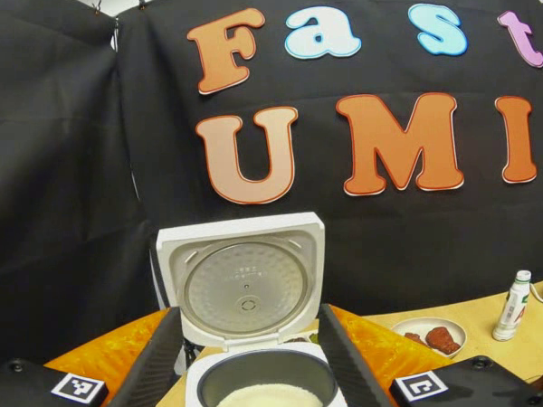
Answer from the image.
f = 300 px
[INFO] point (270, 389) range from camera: 17 in
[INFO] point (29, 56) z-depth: 19 in
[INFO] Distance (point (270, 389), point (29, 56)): 43 in
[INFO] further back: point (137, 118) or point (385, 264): Point (137, 118)
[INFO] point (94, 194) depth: 29 in
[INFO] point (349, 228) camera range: 31 in
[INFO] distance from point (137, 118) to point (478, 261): 49 in
